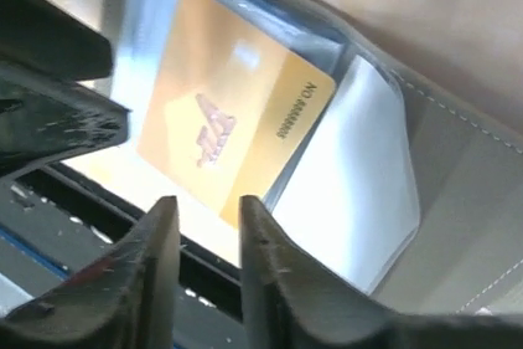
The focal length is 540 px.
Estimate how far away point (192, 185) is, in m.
0.212
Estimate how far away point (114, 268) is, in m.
0.092
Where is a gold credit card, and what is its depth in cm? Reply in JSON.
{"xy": [239, 98], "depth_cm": 17.4}
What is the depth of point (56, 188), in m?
0.299
